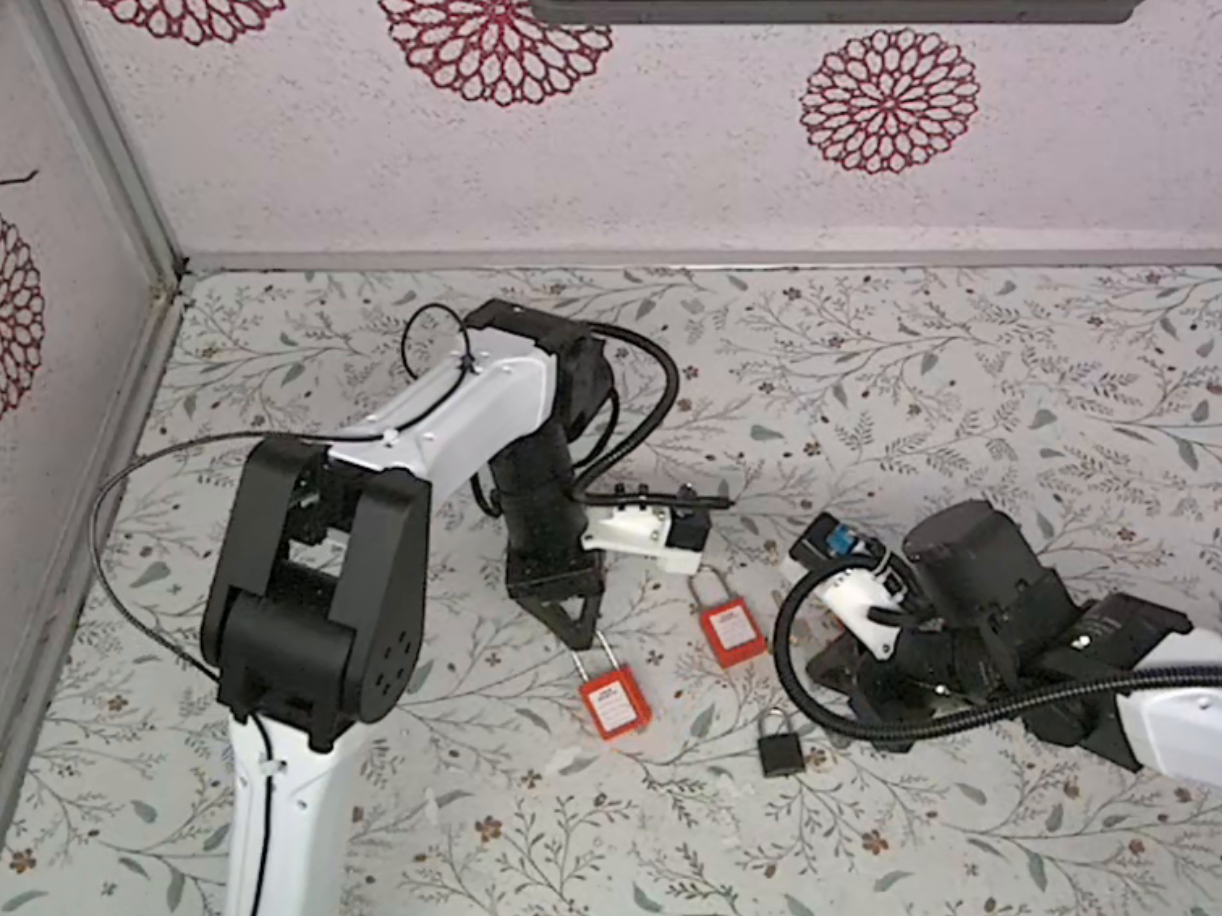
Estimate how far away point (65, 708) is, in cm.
93.7
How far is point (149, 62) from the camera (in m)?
1.090
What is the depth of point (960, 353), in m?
1.169
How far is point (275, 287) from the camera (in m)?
1.217
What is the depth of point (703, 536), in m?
0.873
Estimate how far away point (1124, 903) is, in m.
0.846
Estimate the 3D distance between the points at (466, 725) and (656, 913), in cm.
20.2
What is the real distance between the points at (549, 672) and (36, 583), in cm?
47.7
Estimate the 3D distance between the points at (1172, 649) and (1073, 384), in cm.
56.0
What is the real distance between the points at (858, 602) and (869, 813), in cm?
21.7
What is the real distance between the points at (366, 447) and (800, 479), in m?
0.535
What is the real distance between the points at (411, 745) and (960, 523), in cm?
47.4
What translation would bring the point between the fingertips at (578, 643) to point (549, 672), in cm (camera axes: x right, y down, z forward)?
-2.6, 3.0, 3.2
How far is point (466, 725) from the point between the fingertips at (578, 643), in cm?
10.9
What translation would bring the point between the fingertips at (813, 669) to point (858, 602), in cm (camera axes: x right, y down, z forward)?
1.9, -6.5, -9.3
